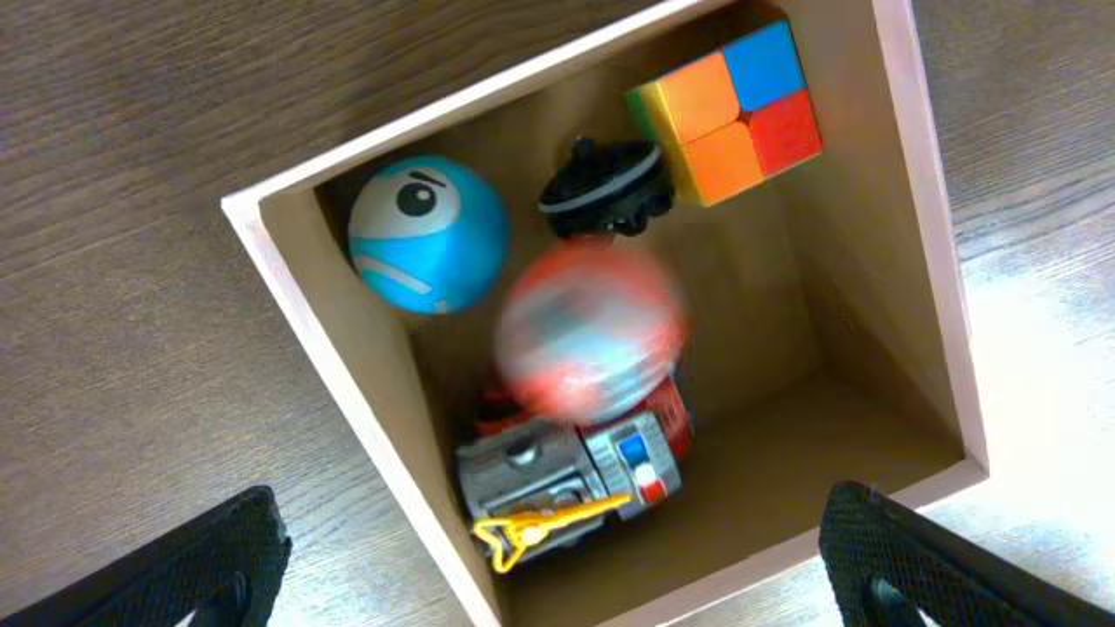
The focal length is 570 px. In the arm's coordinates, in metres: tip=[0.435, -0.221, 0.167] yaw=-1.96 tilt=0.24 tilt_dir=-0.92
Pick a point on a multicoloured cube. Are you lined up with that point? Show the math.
Multicoloured cube: at (725, 112)
Going straight down, the gripper lands at: (516, 325)
Error right in the picture ≈ 0.076 m
Error up in the picture ≈ 0.078 m
Picture right, in the arm's axes = (cos(yaw), sin(yaw)) = (cos(-1.96), sin(-1.96)) = (-0.379, -0.925)
Picture up, in the arm's axes = (-sin(yaw), cos(yaw)) = (0.925, -0.379)
Move = error right × picture right + error up × picture up = 0.076 × (-0.379, -0.925) + 0.078 × (0.925, -0.379) = (0.043, -0.100) m
Target = tip + move = (0.435, -0.221) + (0.043, -0.100) = (0.478, -0.321) m
Length of the move = √(0.043² + (-0.100)²) = 0.109 m
Lined up (within 0.02 m)? 0.109 ≥ 0.02, so no
